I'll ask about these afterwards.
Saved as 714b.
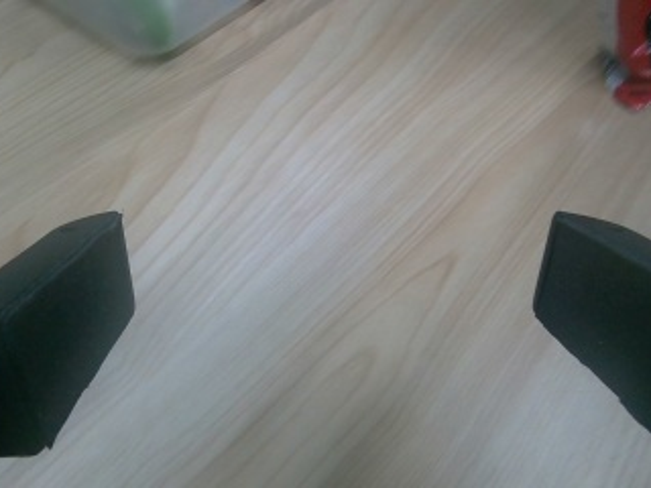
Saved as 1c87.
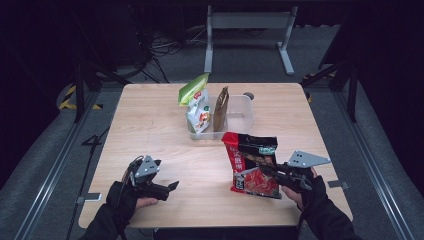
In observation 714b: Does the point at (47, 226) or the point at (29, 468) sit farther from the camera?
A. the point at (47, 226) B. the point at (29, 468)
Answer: A.
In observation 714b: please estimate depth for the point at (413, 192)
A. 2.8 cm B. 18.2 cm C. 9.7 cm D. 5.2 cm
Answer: B.
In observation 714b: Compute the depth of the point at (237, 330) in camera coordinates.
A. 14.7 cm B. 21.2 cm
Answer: A.
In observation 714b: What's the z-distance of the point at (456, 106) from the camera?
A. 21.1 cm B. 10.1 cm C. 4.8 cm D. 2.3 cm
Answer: A.
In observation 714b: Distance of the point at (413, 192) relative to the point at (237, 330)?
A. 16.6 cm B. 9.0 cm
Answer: B.
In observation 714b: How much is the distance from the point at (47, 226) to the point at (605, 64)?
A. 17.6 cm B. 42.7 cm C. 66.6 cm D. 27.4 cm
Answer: D.
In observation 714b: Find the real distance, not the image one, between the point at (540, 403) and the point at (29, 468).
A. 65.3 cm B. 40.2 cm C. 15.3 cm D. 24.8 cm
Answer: C.
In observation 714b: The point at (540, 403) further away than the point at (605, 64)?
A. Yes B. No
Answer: B.
